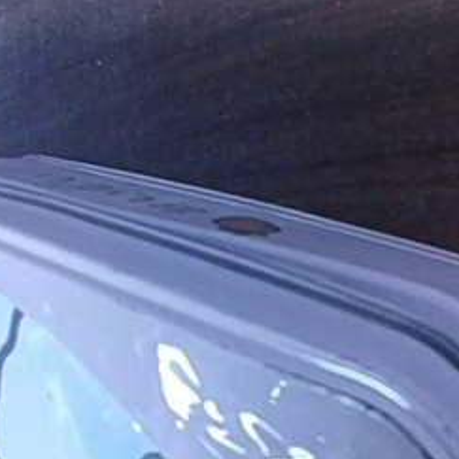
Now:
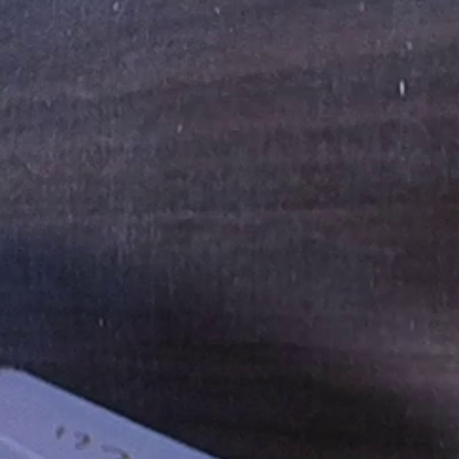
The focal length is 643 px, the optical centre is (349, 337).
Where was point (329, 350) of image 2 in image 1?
[327, 0]
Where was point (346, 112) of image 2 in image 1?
out of view
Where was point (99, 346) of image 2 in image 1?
[99, 88]
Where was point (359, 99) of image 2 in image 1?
out of view
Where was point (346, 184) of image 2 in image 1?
out of view
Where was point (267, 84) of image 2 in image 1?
out of view
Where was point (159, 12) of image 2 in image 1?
out of view
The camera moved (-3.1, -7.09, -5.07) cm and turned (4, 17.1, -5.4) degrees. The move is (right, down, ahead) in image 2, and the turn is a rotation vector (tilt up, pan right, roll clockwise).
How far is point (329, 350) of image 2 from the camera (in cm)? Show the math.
Match in image 1: (327, 0)
Lens distortion: too large to triangulate
Estimated depth ≈ 17.8 cm
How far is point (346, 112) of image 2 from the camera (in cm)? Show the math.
Match in image 1: out of view, so can't triangulate
Estimated depth ≈ 17.2 cm
